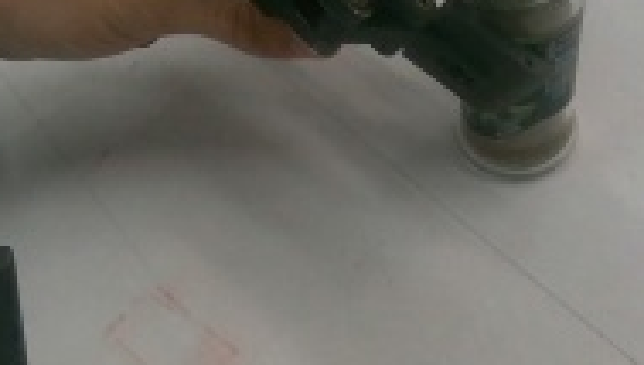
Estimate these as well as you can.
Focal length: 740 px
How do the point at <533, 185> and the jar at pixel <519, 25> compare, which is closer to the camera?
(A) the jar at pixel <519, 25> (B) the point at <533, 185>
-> A
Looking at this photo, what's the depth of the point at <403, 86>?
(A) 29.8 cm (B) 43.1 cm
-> A
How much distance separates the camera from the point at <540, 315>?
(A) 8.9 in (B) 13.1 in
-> A
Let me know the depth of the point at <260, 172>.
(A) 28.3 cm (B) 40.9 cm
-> A
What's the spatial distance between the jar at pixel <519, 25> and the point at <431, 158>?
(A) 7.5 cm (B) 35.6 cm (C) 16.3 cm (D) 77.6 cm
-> A
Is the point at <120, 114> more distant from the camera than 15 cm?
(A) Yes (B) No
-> A
